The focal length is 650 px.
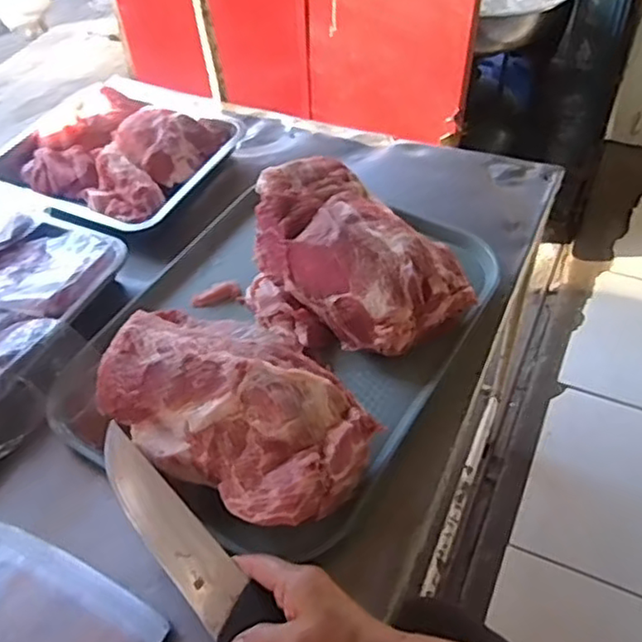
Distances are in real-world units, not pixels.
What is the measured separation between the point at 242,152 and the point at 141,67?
1.13m

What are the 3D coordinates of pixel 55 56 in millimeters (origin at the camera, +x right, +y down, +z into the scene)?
(-1046, -1040, 2566)

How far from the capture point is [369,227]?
673mm

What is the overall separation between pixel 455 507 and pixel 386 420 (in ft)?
1.75

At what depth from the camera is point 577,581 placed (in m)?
1.17

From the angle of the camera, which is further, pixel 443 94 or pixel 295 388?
pixel 443 94

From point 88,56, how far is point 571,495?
233.6 centimetres

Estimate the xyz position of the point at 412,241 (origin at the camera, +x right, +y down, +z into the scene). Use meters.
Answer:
(0.097, -0.084, 0.681)

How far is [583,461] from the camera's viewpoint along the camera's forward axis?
1.28 metres

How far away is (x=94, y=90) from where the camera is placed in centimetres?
96.0

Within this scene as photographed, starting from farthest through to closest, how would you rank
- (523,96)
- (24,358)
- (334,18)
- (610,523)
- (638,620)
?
(523,96)
(334,18)
(610,523)
(638,620)
(24,358)

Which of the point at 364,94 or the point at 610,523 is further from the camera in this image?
the point at 364,94

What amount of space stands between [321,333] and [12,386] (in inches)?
11.81

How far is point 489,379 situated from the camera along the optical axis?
123.6 cm

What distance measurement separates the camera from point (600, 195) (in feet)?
5.93

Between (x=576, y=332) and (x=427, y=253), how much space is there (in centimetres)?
97.9

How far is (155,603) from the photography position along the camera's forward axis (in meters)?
0.55

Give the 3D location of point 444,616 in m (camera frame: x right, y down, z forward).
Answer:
(0.137, 0.327, 0.717)

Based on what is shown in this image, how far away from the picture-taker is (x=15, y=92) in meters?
2.43

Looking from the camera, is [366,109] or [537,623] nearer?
[537,623]

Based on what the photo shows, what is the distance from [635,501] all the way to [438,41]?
38.62 inches

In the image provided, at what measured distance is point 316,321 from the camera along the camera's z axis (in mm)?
684

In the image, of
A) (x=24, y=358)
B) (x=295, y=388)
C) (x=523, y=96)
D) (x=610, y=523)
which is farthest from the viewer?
(x=523, y=96)
